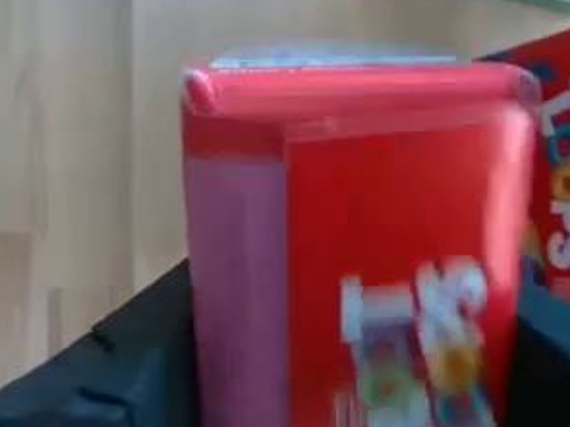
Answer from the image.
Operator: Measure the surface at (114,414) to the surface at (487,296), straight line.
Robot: around 1.7in
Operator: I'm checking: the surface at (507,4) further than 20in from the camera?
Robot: no
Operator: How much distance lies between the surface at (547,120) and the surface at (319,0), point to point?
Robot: around 3.9in
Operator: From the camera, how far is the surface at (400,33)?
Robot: around 8.8in
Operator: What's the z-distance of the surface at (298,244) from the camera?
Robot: around 2.7in
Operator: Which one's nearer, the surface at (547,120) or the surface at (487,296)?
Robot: the surface at (487,296)
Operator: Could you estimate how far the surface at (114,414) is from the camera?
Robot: around 2.3in
